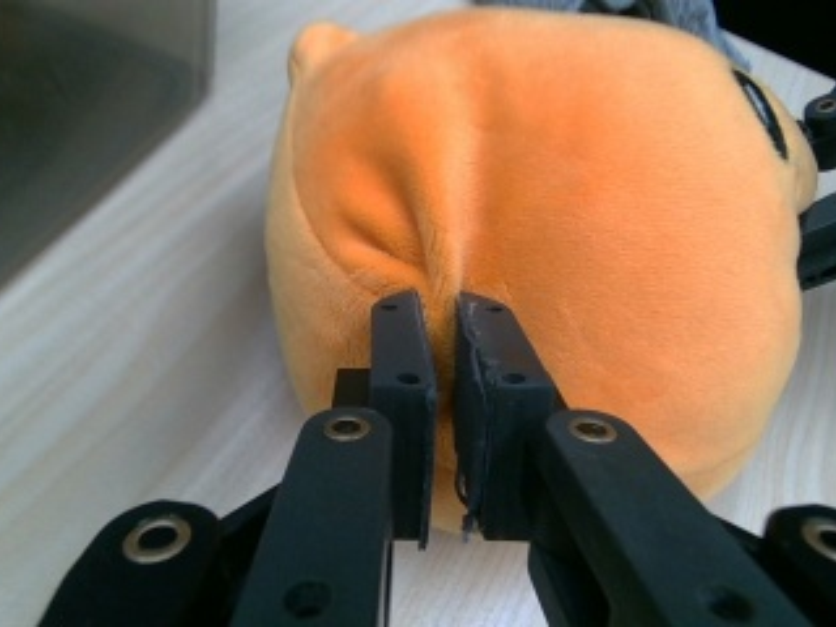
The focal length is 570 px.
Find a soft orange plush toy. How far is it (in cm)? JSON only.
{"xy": [542, 160], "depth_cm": 12.3}
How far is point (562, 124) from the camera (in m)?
0.123
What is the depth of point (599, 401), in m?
0.097
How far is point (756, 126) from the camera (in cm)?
11.8
